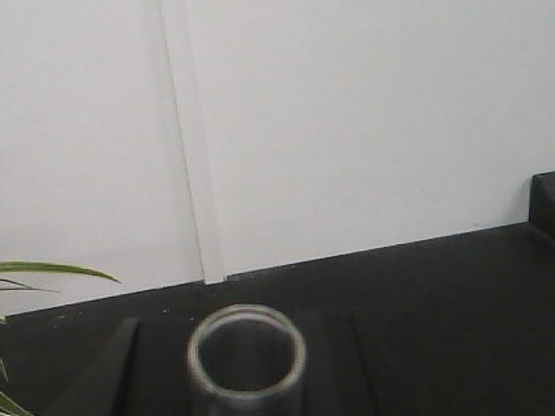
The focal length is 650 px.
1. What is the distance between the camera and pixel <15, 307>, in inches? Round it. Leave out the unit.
32
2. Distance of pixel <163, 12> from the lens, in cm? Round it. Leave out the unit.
70
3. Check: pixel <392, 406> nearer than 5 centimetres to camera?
no
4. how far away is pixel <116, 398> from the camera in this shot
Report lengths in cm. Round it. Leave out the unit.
9
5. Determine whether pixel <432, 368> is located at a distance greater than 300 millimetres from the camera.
yes
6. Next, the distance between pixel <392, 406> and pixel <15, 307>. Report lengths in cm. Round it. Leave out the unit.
80
